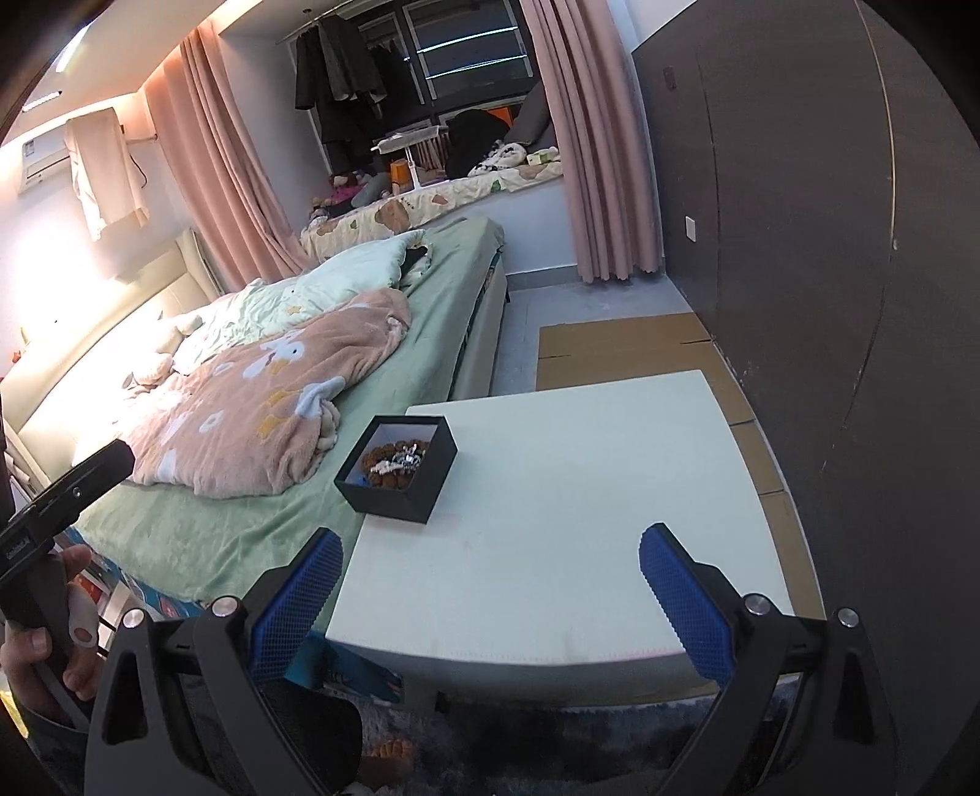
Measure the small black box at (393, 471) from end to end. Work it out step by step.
Physical size ≈ 13.6 cm
Edge pixels: (375, 515), (417, 416)
Size in the image = √((417 − 375)² + (515 − 416)²) = 108 px
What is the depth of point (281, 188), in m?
1.752
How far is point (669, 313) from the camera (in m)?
1.457
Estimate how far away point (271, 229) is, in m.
1.732
